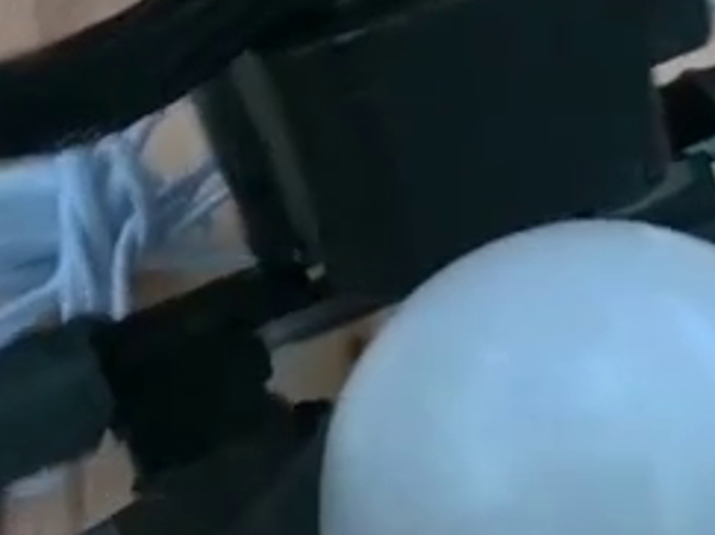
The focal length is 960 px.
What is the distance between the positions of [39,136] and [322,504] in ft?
0.178

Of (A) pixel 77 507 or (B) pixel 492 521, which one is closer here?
(B) pixel 492 521

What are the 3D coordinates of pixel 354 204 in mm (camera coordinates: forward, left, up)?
(122, 0, 8)

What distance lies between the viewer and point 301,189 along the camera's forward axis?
0.409 feet

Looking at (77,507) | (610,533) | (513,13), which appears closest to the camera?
(610,533)

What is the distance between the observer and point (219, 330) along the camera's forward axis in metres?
0.169

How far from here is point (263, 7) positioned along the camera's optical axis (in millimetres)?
121

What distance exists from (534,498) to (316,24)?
6.9 centimetres

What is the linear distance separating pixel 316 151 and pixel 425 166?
14mm

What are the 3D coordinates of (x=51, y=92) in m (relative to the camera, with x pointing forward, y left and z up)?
(0.113, 0.034, 0.020)

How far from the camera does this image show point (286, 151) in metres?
0.124

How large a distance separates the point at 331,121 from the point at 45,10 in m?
0.181

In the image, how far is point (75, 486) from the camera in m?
0.230

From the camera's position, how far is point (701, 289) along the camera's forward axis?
0.288 ft

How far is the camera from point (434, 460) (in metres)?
0.086

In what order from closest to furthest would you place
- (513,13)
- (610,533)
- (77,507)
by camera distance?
(610,533)
(513,13)
(77,507)

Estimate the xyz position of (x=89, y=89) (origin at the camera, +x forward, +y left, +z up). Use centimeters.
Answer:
(11.4, 3.0, 2.0)

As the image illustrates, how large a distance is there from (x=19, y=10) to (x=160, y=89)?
0.176 meters

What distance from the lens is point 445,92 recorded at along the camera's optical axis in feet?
0.393

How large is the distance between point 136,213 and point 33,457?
0.054 meters

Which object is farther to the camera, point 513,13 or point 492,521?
point 513,13

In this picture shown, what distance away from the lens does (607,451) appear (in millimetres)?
80
